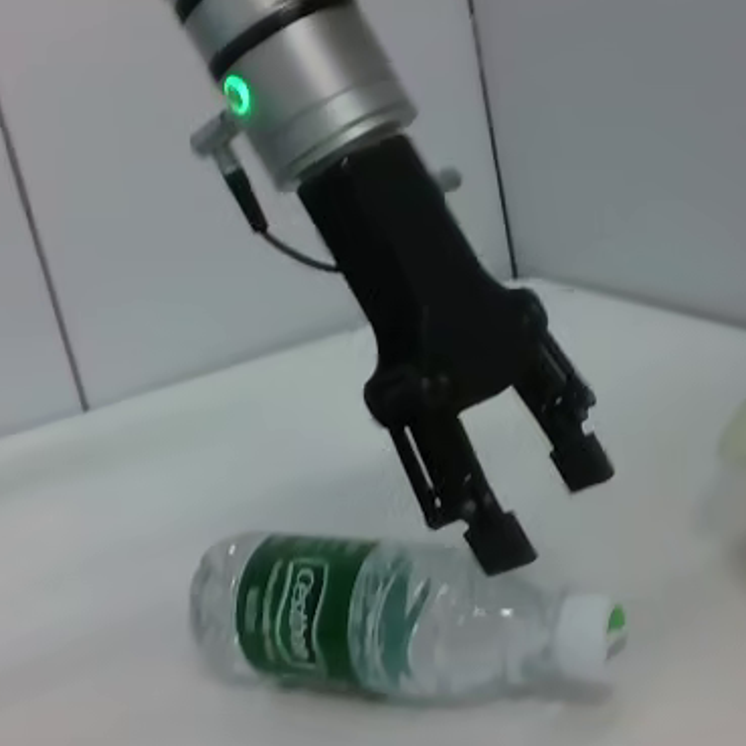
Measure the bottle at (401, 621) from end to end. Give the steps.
Physical size ≈ 18.1 cm
Opposite edges: (190, 606), (623, 637)
Size in the image = √((623 − 190)² + (637 − 606)²) = 434 px
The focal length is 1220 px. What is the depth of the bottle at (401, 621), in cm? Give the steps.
Depth = focal length × physical size / size in the image = 1220 × 18.1 / 434 = 50.9 cm
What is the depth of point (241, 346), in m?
1.006
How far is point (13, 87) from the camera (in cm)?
88.0
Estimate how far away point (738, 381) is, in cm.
75.8
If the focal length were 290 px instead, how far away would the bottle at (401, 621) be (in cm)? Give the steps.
Depth = focal length × physical size / size in the image = 290 × 18.1 / 434 = 12.1 cm
